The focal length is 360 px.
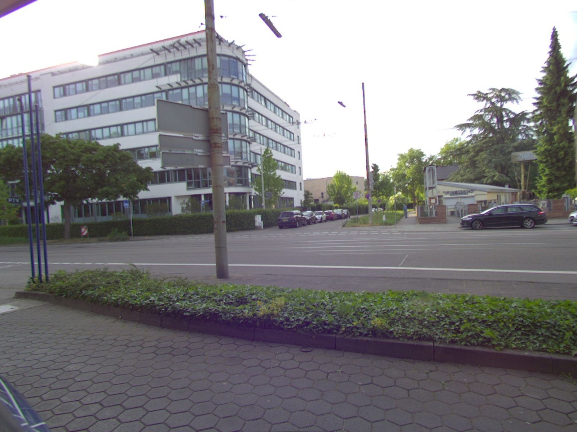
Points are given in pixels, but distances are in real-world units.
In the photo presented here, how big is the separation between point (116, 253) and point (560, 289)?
19615 mm

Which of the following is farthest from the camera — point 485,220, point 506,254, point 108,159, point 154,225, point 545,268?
point 154,225

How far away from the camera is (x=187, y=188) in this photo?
139ft

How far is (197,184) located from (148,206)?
8.02 meters

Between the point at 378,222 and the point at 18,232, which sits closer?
the point at 378,222

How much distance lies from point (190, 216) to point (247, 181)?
1207 centimetres

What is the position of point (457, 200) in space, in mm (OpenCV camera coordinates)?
(19813, -1805, 41881)

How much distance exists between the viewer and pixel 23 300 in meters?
7.67

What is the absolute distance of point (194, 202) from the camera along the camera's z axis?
125 ft

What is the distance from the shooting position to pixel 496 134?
71.5 meters

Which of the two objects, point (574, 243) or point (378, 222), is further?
point (378, 222)

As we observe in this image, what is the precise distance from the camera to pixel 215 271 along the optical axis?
11.5 metres

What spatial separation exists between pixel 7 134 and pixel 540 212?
207 feet

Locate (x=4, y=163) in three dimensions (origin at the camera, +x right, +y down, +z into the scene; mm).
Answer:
(-22791, -4139, 29229)

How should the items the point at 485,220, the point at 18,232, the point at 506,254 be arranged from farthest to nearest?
the point at 18,232 > the point at 485,220 > the point at 506,254

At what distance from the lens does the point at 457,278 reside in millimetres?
8491

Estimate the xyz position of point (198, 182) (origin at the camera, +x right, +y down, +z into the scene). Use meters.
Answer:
(-10.33, -3.79, 41.58)

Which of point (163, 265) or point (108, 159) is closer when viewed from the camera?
point (163, 265)

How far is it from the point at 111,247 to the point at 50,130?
33.8 meters

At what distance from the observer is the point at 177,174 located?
141ft

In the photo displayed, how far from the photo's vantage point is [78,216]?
52.5 metres

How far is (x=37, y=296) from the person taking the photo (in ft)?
24.6

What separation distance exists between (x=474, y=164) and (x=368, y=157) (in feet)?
179
